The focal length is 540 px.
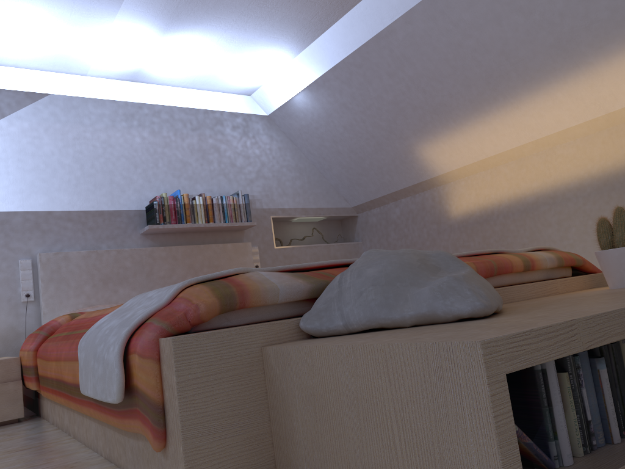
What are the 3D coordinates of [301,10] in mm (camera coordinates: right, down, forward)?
(-77, -1534, 3702)

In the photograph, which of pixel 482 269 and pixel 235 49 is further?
pixel 235 49

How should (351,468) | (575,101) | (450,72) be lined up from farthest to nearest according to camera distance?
(450,72)
(575,101)
(351,468)

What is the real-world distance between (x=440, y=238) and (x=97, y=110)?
9.72 feet

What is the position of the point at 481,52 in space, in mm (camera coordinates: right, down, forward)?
(1092, -1178, 3501)

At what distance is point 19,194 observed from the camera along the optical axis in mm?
3808

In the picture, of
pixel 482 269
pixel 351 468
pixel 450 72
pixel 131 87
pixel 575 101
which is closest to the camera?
pixel 351 468

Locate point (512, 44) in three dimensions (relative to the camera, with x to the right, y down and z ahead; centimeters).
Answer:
(124, -118, 335)

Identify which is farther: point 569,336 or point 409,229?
point 409,229

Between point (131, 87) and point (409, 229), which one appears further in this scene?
point (409, 229)

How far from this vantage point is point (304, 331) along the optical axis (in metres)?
1.32

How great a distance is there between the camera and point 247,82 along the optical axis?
4742mm

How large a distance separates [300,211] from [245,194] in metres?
0.71

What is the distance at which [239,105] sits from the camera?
4954 millimetres

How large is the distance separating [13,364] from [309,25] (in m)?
2.89

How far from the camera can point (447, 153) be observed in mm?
4284

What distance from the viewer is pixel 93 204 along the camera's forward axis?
407 centimetres

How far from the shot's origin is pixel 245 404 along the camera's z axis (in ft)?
4.03

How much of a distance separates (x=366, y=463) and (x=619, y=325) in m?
0.51

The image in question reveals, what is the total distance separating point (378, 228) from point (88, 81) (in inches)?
112

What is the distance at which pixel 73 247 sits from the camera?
12.9 ft

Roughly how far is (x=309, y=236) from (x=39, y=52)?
8.97 feet

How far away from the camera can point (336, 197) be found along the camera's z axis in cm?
539
